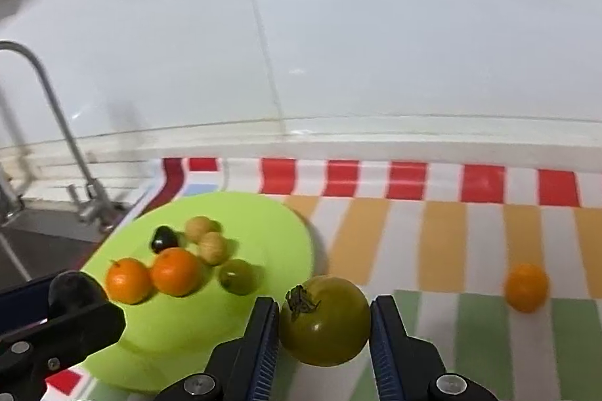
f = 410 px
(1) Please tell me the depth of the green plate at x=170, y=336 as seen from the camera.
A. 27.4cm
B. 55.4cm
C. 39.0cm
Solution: A
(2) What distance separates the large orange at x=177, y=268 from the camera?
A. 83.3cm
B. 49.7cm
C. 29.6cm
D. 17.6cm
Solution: C
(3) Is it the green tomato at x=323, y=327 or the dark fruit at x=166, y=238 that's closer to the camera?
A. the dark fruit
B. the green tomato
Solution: B
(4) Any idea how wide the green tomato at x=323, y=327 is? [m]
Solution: 0.027m
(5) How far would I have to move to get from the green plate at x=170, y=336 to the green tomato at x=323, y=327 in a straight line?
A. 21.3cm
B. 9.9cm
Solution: A
